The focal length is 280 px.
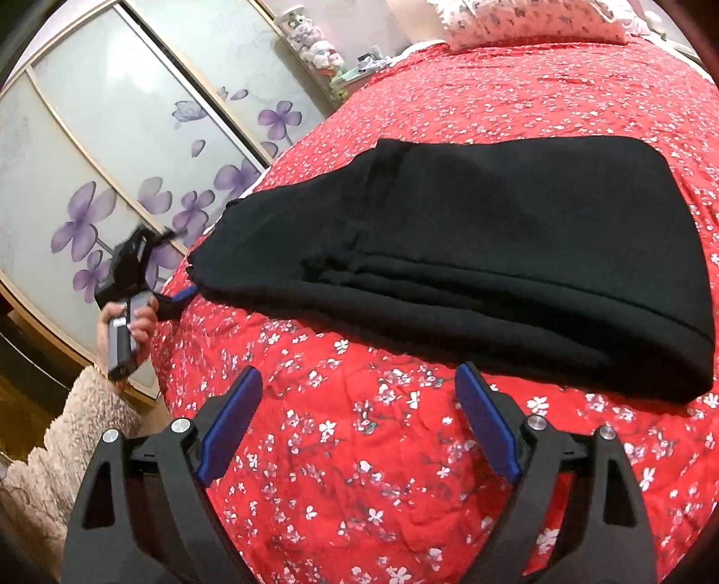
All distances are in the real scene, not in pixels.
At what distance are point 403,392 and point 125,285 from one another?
36.8 centimetres

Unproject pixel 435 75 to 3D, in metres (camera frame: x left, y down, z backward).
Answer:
(-0.214, -0.616, -0.587)

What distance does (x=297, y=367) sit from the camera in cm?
18.0

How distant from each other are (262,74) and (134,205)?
1.245 meters

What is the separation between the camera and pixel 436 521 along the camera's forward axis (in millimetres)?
85

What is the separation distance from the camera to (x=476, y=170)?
182mm

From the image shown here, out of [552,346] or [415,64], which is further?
[415,64]

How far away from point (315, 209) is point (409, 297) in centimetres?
19.2

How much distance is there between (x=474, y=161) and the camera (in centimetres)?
18.8

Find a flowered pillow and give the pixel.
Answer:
[530,22]

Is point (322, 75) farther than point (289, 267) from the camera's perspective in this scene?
Yes

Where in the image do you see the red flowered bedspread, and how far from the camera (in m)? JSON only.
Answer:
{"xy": [359, 471], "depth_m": 0.116}

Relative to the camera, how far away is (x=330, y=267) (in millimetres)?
239

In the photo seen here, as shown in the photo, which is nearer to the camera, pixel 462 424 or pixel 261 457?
pixel 462 424

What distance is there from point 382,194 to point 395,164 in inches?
1.33

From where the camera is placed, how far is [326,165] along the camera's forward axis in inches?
18.52

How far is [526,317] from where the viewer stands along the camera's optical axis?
119mm

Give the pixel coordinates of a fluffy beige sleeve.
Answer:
(76,426)

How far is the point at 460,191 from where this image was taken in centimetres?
18.7

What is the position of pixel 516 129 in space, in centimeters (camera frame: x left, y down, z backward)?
(-19.2, -19.9, -25.6)
